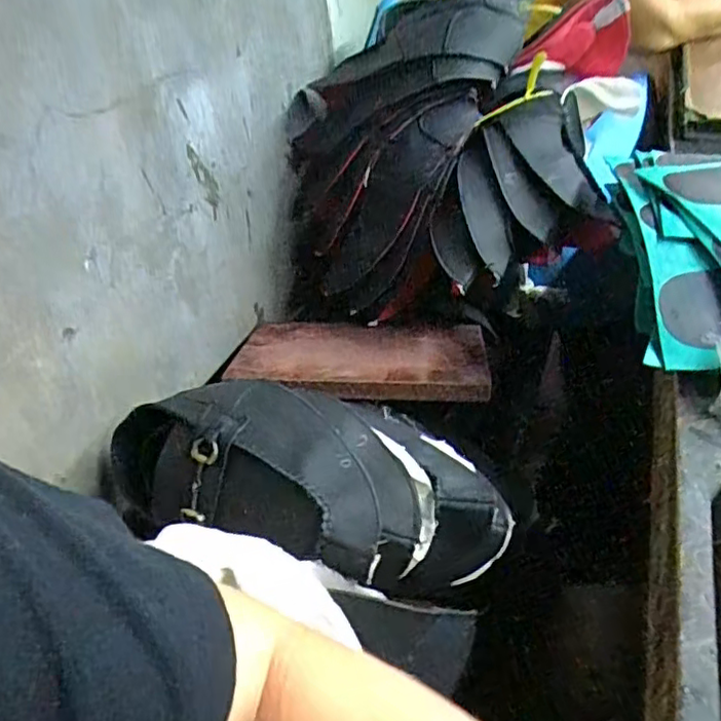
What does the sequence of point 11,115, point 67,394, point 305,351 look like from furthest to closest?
point 305,351 → point 67,394 → point 11,115

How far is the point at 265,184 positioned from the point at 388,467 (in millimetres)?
448

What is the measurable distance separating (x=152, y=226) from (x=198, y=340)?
0.486ft

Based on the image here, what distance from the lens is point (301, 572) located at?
17.28 inches

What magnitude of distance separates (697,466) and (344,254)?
0.509m

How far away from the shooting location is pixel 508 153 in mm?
698

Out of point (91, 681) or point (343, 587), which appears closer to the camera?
point (91, 681)

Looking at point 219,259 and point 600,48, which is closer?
point 219,259

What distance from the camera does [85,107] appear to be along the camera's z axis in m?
0.505

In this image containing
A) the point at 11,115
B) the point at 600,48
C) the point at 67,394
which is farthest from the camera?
the point at 600,48

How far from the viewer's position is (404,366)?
27.23 inches

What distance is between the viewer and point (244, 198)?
0.784 metres

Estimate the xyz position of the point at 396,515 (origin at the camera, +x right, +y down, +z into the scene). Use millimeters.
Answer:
(26, 112, 471)

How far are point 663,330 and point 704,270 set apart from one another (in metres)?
0.066

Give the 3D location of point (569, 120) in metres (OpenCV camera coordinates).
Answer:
(0.237, -0.272, 0.737)

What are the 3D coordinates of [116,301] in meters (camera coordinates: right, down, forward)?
(-0.229, -0.056, 0.611)

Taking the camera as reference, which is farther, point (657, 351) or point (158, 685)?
point (657, 351)

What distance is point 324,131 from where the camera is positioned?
83.7 centimetres

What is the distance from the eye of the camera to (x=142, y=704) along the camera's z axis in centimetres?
20.1

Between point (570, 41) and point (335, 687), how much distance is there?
82.7 centimetres

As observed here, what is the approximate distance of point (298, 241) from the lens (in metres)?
0.873

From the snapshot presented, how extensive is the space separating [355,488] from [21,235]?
33.7 cm

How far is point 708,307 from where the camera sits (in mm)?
483
